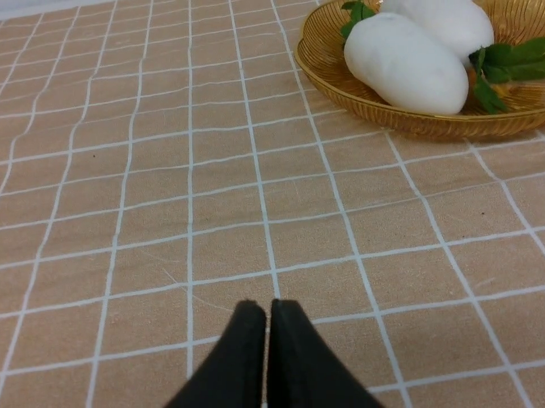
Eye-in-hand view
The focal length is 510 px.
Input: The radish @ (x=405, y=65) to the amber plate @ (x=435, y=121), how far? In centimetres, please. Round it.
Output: ~5cm
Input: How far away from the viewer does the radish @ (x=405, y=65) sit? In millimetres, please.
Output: 356mm from the camera.
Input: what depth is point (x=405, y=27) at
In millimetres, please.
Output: It's about 380mm away.
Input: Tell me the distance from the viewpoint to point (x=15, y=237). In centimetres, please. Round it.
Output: Point (x=15, y=237) sits about 34cm away.
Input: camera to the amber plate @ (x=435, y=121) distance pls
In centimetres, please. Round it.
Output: Depth: 34cm.
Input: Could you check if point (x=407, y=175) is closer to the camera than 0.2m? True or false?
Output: False
